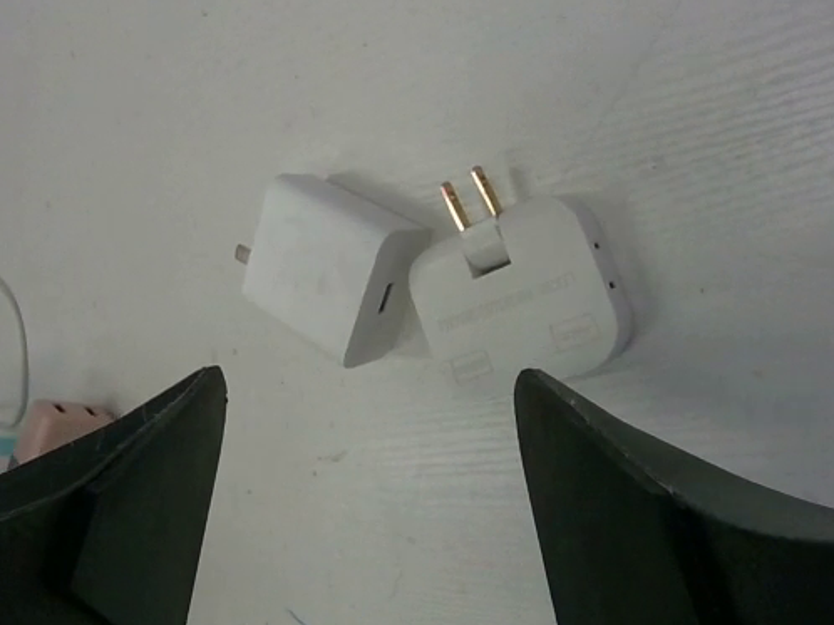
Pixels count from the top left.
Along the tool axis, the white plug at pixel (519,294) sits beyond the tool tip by 5.3 centimeters.
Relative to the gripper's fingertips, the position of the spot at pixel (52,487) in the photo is lower.
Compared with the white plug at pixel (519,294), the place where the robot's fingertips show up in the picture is lower.
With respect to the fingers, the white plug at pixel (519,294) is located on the right.
